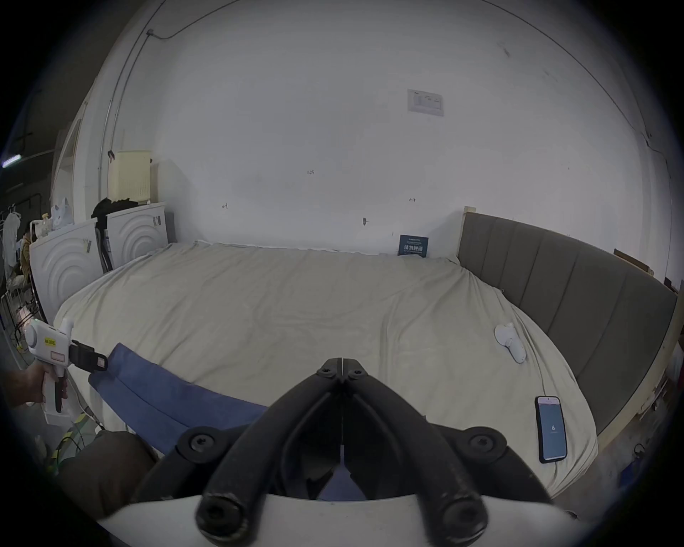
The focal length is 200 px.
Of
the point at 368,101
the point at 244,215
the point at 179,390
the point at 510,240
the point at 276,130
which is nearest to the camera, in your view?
the point at 179,390

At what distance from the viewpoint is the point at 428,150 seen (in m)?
0.972

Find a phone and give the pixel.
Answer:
[550, 429]

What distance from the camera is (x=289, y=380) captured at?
33.0cm

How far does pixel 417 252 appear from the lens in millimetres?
1197

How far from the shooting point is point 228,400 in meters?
0.262

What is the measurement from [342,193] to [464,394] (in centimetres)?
112.1

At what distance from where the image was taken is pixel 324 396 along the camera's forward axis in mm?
75

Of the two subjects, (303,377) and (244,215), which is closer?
(303,377)

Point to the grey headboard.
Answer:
(573, 295)

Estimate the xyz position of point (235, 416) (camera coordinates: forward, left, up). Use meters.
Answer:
(0.236, 0.165, -0.221)

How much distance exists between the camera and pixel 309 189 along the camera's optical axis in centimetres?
114.9

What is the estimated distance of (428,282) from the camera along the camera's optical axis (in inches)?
28.75

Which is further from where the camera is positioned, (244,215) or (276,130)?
(244,215)

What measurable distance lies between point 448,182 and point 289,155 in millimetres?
980

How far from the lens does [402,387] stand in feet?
1.049

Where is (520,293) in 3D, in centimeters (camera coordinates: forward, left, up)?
(48.6, -57.8, -6.5)

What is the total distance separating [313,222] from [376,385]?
1.209m

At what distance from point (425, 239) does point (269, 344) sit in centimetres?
107.1
